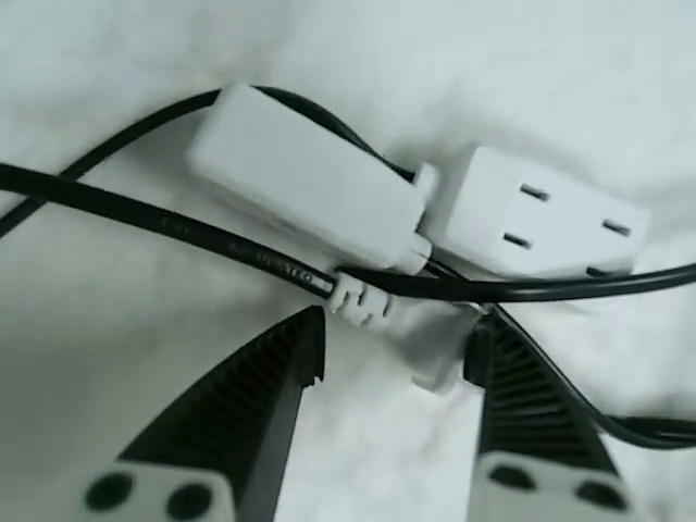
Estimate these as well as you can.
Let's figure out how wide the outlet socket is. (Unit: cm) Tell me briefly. About 2.6 centimetres across.
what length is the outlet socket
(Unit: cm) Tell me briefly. It comes to about 4.9 centimetres.
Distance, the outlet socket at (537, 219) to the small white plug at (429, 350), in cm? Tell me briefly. I get 4.5 centimetres.
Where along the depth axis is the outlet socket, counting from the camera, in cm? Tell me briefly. The camera is 11.5 centimetres from the outlet socket.
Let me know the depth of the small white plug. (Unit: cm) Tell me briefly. 13.5 centimetres or so.
